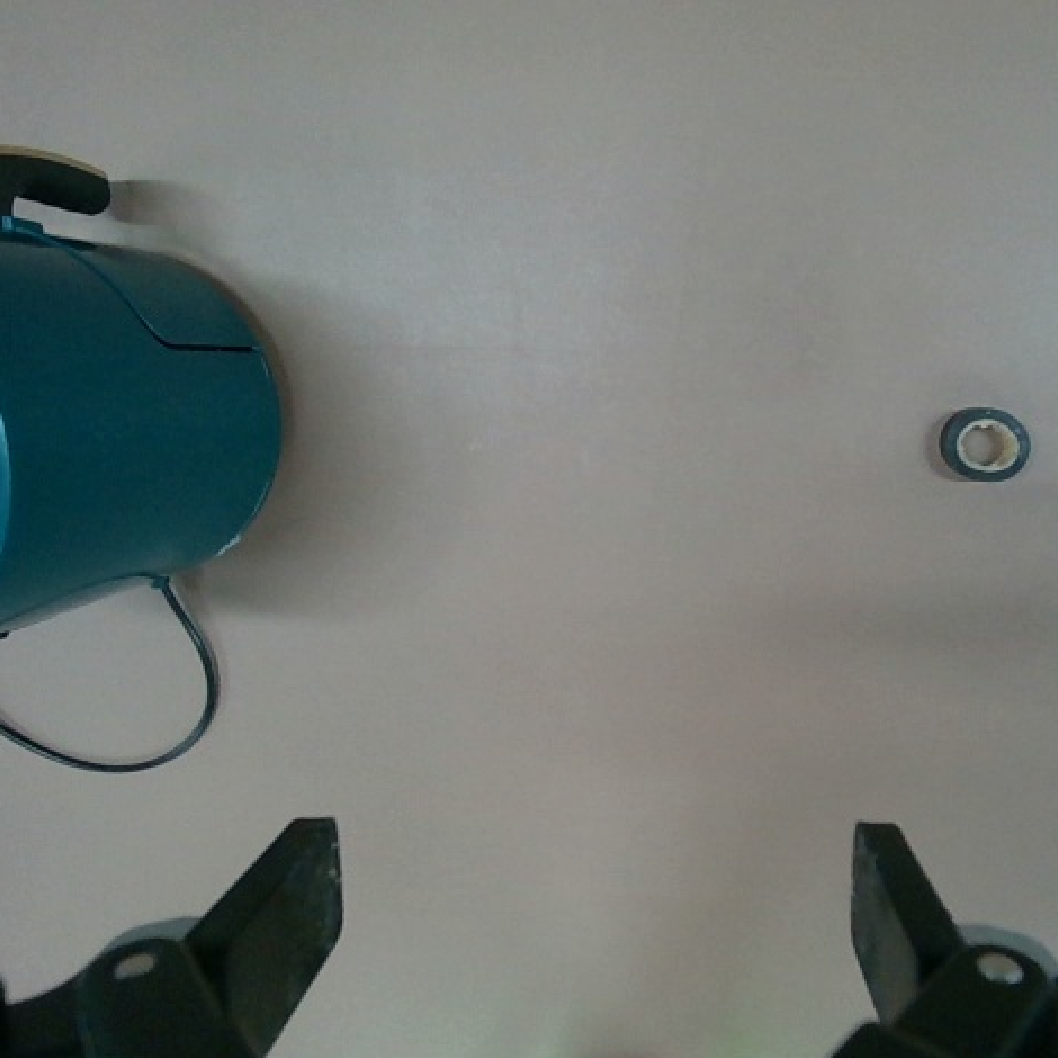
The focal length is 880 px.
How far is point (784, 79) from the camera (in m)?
0.559
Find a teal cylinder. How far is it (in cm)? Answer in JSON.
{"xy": [100, 395], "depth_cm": 43.2}
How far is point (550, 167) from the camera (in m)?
0.579
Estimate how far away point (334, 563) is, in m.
0.641
